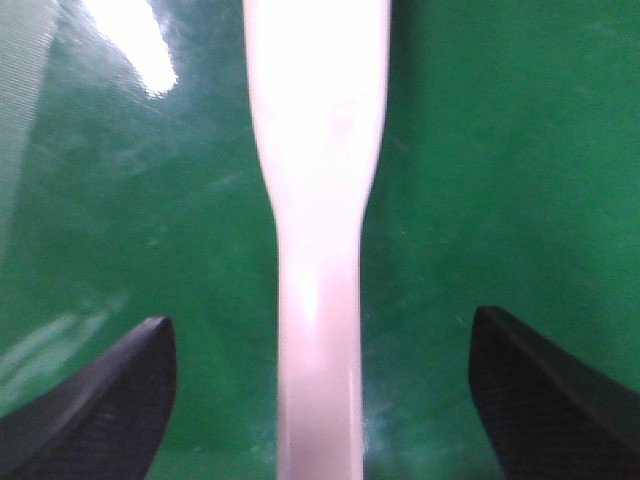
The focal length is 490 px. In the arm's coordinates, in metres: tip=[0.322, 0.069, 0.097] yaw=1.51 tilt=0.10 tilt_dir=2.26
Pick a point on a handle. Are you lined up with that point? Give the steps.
Handle: at (318, 200)
Spot straight below the gripper: (313, 302)
Error right in the picture ≈ 0.001 m
Error up in the picture ≈ 0.029 m
Picture right, in the arm's axes = (cos(yaw), sin(yaw)) = (cos(1.51), sin(1.51)) = (0.061, 0.998)
Picture up, in the arm's axes = (-sin(yaw), cos(yaw)) = (-0.998, 0.061)
Move = error right · picture right + error up · picture up = 0.001 · (0.061, 0.998) + 0.029 · (-0.998, 0.061) = (-0.029, 0.003) m
Target = tip + move = (0.322, 0.069) + (-0.029, 0.003) = (0.293, 0.072) m
Length of the move = √((-0.029)² + 0.003²) = 0.029 m
Lined up (within 0.02 m)? 0.029 ≥ 0.02, so no
